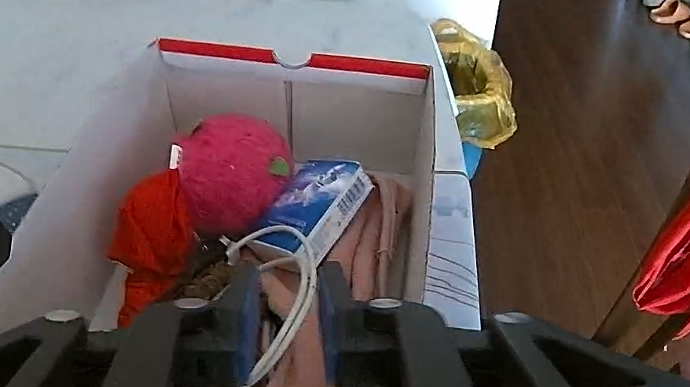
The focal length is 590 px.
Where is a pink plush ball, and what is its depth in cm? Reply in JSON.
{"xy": [234, 162], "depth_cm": 36.9}
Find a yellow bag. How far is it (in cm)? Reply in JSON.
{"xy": [478, 74], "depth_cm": 137.1}
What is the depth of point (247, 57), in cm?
42.0
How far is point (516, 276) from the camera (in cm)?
121.2
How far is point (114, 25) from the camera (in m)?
0.66
